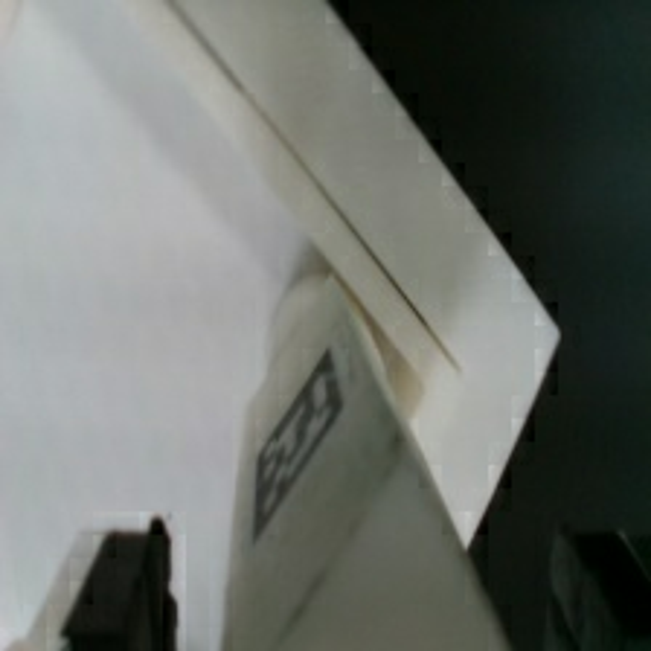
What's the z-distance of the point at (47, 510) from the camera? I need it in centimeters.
14.0 centimeters
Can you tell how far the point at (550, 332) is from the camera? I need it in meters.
0.123 meters
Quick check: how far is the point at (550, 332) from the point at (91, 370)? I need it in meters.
0.129 meters
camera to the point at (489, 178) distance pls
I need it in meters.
0.142 meters
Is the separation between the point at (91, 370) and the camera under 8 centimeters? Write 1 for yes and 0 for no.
0
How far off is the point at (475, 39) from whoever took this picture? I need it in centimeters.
13.5 centimeters
